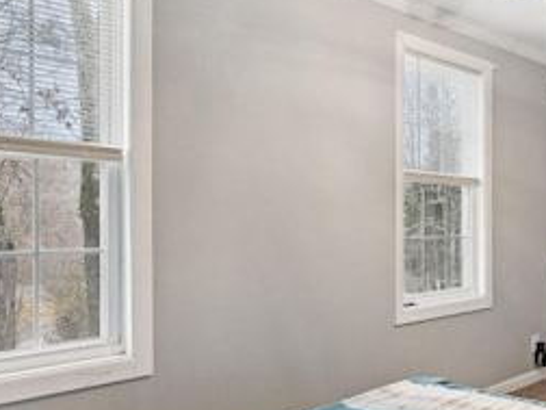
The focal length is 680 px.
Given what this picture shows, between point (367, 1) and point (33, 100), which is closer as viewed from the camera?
point (33, 100)

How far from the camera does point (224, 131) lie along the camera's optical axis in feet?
10.1

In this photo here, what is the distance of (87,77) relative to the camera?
9.01 feet

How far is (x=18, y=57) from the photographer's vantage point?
8.49ft

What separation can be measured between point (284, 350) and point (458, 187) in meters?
1.79

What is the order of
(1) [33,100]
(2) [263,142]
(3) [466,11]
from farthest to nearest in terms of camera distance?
(3) [466,11]
(2) [263,142]
(1) [33,100]

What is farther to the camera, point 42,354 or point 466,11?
point 466,11

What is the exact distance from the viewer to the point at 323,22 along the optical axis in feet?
11.4

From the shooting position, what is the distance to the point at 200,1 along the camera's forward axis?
3.01 m

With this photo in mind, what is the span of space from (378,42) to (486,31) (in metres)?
1.07

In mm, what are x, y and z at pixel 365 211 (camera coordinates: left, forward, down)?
(-509, 3670, 34)

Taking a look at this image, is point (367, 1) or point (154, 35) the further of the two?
point (367, 1)

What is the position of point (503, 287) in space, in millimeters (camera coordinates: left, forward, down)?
(-1612, 4565, 575)

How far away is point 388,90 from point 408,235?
0.89 m

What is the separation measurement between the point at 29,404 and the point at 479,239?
2929mm

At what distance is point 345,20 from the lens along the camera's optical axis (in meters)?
3.59

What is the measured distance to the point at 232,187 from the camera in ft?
10.2

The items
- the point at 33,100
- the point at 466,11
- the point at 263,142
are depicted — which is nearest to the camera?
the point at 33,100

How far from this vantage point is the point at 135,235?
2771 mm

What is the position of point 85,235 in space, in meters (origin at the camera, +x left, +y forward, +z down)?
(0.68, 2.77, 0.11)

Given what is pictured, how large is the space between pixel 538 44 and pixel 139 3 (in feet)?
10.2

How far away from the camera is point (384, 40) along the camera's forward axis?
379 cm

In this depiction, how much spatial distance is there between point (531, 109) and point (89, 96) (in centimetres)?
335
